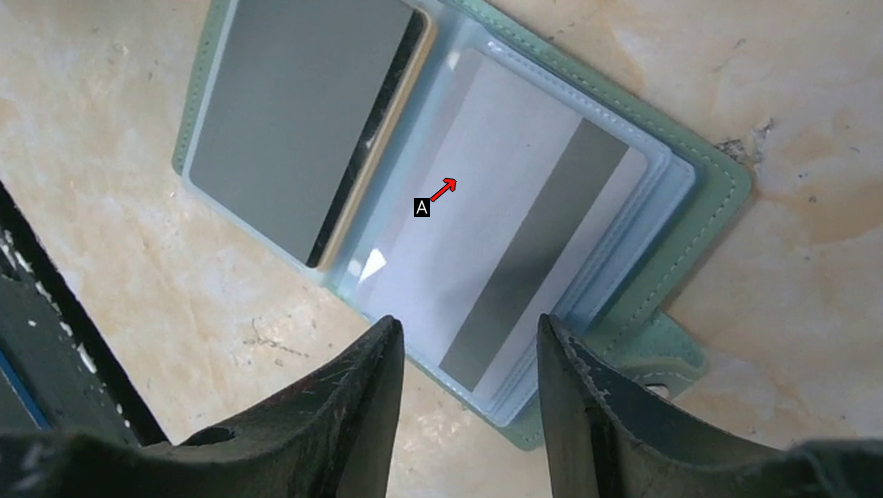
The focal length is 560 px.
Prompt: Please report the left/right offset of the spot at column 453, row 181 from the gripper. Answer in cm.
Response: For the spot at column 453, row 181: 0.4 cm left.

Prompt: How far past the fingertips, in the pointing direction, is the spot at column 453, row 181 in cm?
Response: 3.0 cm forward.

